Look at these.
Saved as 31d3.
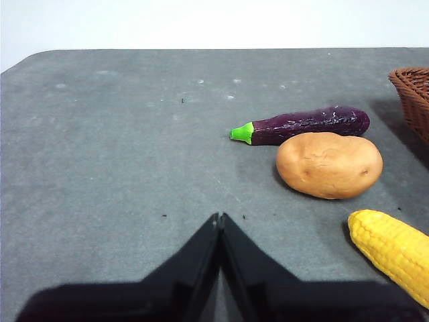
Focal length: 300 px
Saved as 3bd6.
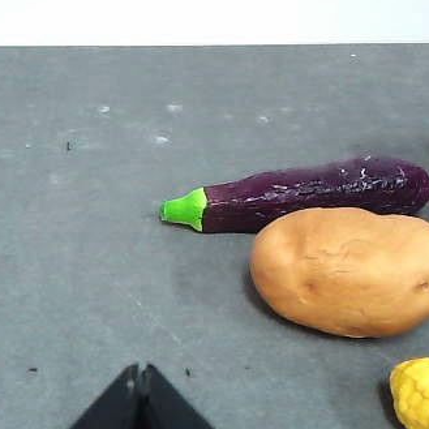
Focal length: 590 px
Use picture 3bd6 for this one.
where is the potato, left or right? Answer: right
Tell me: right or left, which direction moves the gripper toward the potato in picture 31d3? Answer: right
